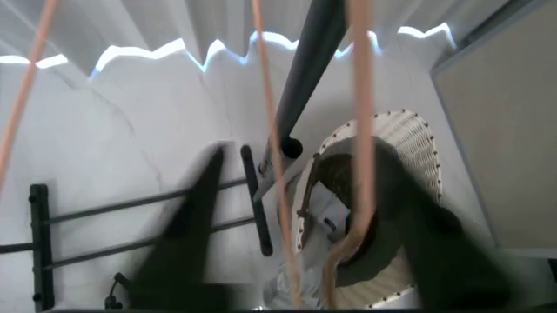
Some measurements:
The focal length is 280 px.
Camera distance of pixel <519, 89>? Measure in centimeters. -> Approx. 95.4 centimeters.
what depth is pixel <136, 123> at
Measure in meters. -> Approx. 1.055 meters.
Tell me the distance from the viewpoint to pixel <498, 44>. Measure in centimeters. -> Approx. 100.0 centimeters.
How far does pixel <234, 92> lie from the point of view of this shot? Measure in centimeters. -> Approx. 113.6 centimeters.
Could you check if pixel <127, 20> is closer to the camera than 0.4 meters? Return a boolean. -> False
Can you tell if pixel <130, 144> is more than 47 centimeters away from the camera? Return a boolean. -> True
